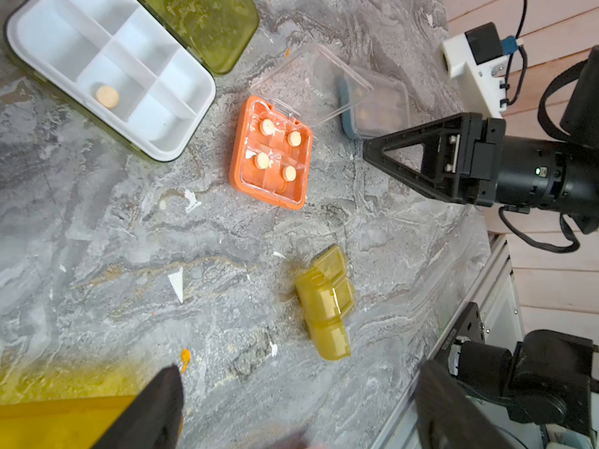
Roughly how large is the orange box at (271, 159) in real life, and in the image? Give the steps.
True size ≈ 6.5 cm
Endpoints: (265, 201), (279, 112)
Size in the image = sqrt((279 - 265)^2 + (201 - 112)^2) = 90 px
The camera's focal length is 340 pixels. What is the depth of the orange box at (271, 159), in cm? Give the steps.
Distance = focal length * true size / size in the image = 340 * 6.5 / 90 = 24.6 cm
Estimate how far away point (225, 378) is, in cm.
22.6
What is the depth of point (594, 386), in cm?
34.2
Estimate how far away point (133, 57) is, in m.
0.183
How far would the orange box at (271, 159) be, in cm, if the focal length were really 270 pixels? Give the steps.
Distance = focal length * true size / size in the image = 270 * 6.5 / 90 = 19.5 cm
